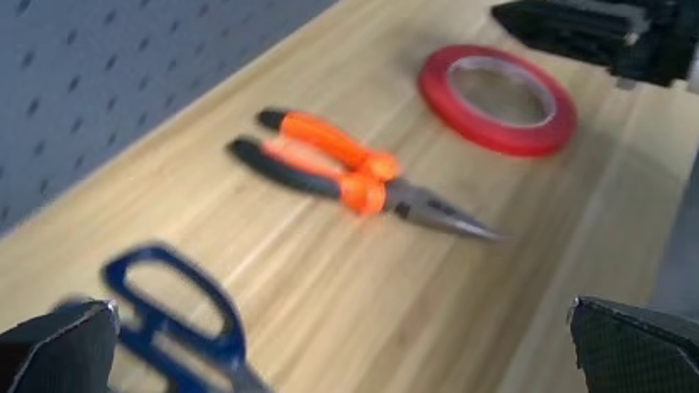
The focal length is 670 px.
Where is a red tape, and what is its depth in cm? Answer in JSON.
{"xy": [518, 141], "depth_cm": 41.8}
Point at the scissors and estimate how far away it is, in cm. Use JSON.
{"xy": [373, 185], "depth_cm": 36.6}
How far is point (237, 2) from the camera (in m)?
0.386
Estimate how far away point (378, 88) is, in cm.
44.3
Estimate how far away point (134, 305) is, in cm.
30.0
